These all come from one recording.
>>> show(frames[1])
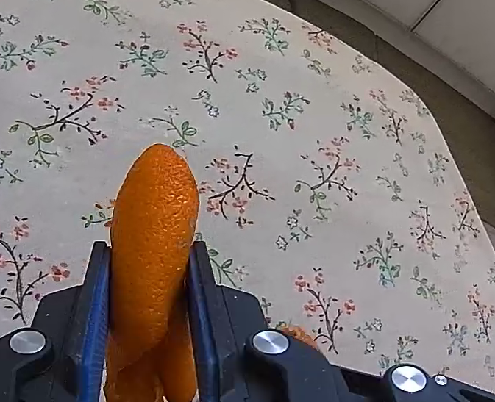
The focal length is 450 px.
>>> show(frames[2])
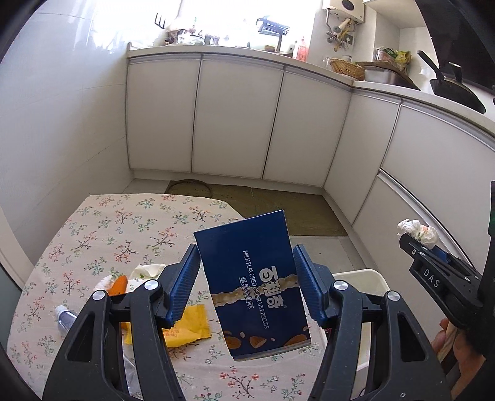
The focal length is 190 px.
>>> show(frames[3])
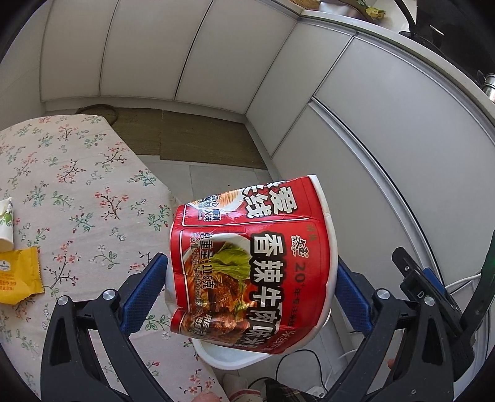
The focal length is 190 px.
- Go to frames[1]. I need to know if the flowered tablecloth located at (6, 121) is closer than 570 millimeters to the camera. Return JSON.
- {"estimate": true}
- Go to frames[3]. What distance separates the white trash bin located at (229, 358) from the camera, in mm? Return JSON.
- {"estimate_mm": 167}
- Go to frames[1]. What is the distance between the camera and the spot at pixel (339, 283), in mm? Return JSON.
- {"estimate_mm": 326}
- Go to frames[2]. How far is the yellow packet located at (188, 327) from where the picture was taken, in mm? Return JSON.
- {"estimate_mm": 232}
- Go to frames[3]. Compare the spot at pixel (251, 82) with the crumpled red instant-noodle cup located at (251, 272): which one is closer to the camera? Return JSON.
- {"estimate": "crumpled red instant-noodle cup located at (251, 272)"}
